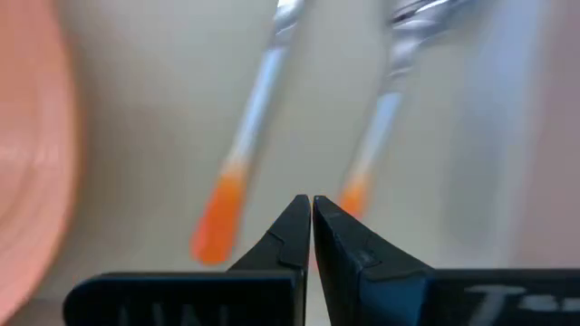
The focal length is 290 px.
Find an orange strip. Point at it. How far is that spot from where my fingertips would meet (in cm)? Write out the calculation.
Where the fingertips would meet: pixel (317, 213), depth ≈ 10.9 cm
Orange strip: pixel (214, 235), depth ≈ 16.2 cm
Ahead = object depth - fingertip depth = 16.2 - 10.9 = 5.3 cm
Right of the fingertips ≈ -5.2 cm
Down from the fingertips ≈ 2.2 cm
Straight-line distance = sqrt(ahead^2 + right^2 + down^2) = sqrt(5.3^2 + (-5.2)^2 + 2.2^2) = 7.7 cm
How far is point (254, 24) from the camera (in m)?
0.139
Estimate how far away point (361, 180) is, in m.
0.161
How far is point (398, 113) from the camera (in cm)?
15.2
